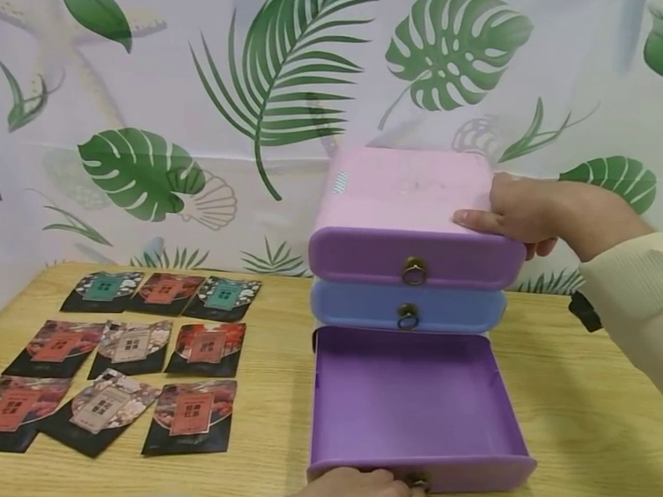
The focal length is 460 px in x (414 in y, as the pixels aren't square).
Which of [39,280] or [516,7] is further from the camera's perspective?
[39,280]

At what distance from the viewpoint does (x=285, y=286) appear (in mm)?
663

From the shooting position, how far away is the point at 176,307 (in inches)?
24.71

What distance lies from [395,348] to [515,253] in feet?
0.68

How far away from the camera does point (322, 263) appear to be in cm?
44.5

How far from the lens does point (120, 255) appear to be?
0.69 m

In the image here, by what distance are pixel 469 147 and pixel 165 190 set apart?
389mm

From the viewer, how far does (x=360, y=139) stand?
0.55 m

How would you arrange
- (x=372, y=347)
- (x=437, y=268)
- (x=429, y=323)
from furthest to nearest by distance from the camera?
(x=372, y=347)
(x=429, y=323)
(x=437, y=268)

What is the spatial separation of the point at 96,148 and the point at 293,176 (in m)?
0.23

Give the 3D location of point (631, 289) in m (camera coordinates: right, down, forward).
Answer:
(0.184, 0.028, 0.265)

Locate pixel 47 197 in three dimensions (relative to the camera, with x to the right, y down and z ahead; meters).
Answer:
(-0.372, -0.075, 0.635)

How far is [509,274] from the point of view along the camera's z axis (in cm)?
42.0

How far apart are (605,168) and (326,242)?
0.38 meters

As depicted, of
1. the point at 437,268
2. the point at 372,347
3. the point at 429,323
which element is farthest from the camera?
the point at 372,347

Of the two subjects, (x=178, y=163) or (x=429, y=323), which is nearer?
(x=429, y=323)

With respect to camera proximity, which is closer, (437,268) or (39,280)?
(437,268)

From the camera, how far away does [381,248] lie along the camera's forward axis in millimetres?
418

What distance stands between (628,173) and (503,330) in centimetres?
27.4

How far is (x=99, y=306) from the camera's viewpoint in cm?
63.0

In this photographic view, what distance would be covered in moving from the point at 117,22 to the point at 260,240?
320mm

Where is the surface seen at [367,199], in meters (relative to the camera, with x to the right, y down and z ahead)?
(0.037, -0.055, 0.456)

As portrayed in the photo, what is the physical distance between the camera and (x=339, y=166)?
0.52 metres
